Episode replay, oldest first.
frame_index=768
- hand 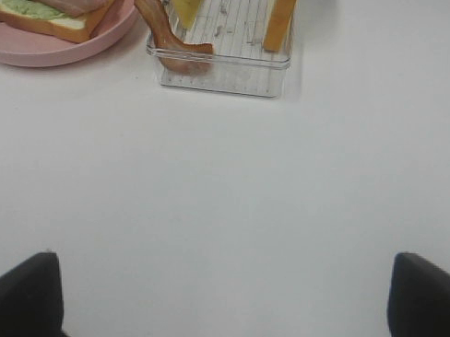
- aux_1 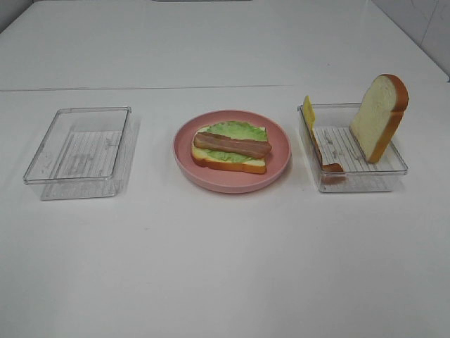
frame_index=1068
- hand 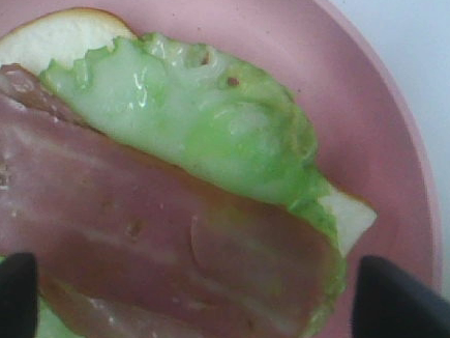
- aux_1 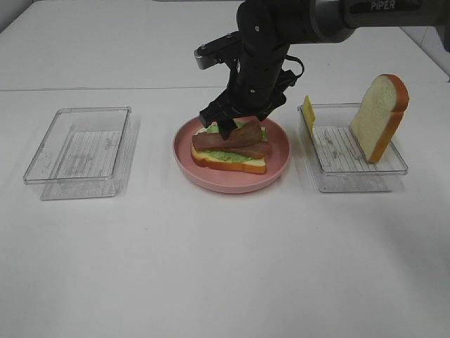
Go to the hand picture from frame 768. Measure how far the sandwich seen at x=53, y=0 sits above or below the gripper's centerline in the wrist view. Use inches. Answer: 2.4 up
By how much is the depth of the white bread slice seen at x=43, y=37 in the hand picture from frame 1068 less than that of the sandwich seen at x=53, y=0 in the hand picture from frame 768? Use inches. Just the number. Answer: 12.2
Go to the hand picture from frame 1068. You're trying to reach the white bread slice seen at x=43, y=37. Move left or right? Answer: left
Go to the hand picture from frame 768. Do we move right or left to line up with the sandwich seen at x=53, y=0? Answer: left
